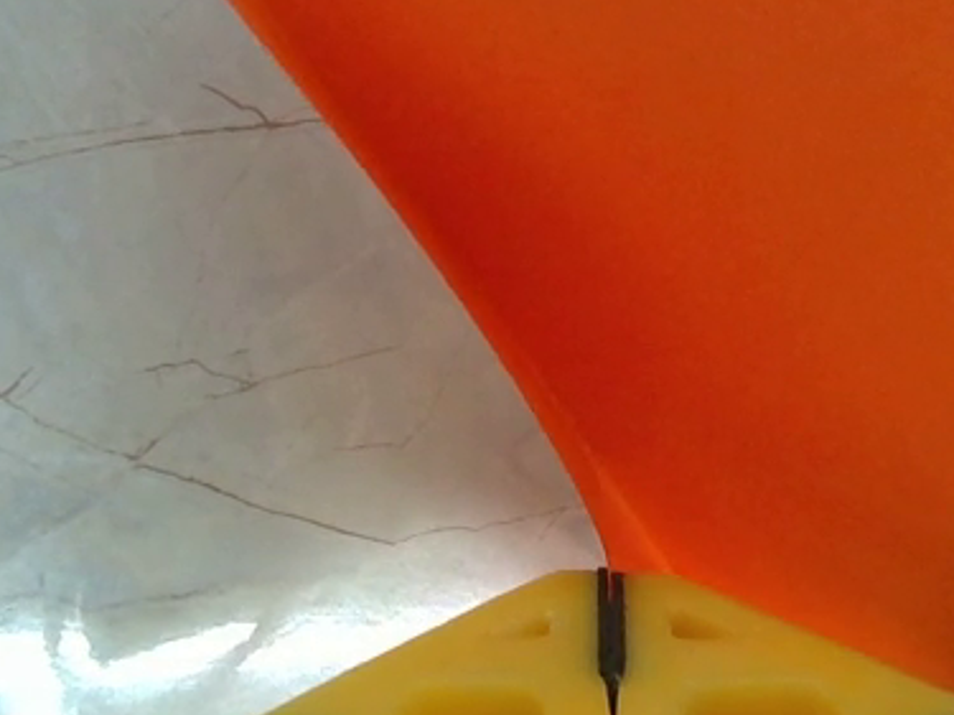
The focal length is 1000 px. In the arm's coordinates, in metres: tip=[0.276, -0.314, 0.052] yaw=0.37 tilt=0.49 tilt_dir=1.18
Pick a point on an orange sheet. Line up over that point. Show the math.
Orange sheet: pixel (769, 141)
Where the gripper would land: (520, 510)
Offset right in the image ≈ 0.028 m
Offset up in the image ≈ 0.046 m
Image right, in the arm's axes = (cos(yaw), sin(yaw)) = (cos(0.37), sin(0.37)) = (0.932, 0.362)
Image up, in the arm's axes = (-sin(yaw), cos(yaw)) = (-0.362, 0.932)
Move = offset right × image right + offset up × image up = 0.028 × (0.932, 0.362) + 0.046 × (-0.362, 0.932) = (0.009, 0.053) m
New position = tip + move = (0.276, -0.314) + (0.009, 0.053) = (0.285, -0.261) m
Length of the move = √(0.009² + 0.053²) = 0.054 m
Lined up before moving (within 0.02 m)? 0.054 ≥ 0.02, so no
